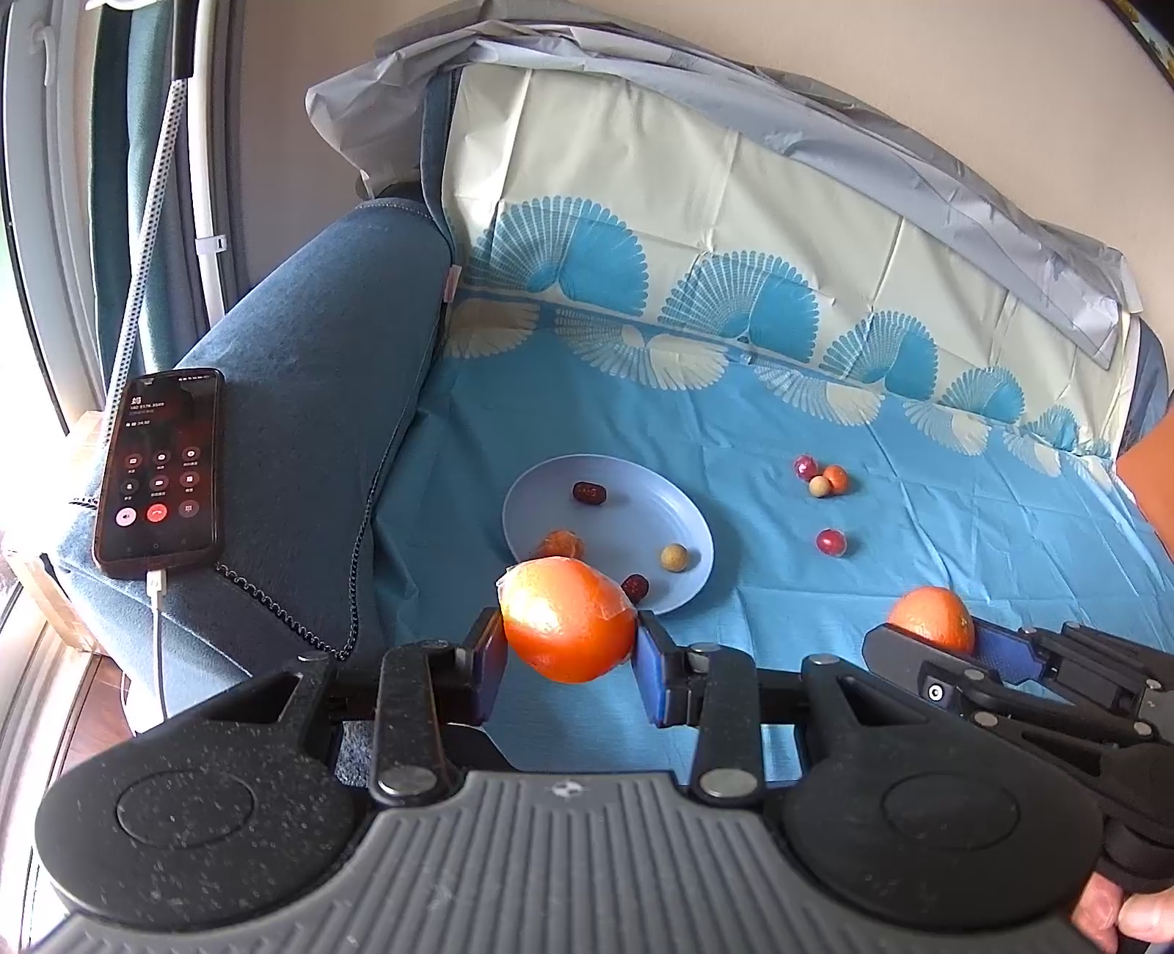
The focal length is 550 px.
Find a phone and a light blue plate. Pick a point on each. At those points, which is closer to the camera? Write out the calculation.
Phone: at (160, 474), depth ≈ 24.9 cm
Light blue plate: at (646, 514), depth ≈ 55.3 cm
Compare the depths: 24.9 < 55.3
Answer: phone
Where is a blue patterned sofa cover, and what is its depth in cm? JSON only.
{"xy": [918, 558], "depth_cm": 58.7}
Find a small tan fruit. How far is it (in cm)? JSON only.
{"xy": [673, 558], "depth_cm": 49.6}
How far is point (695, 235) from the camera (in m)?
0.738
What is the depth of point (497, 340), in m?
0.761
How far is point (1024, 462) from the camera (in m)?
0.840
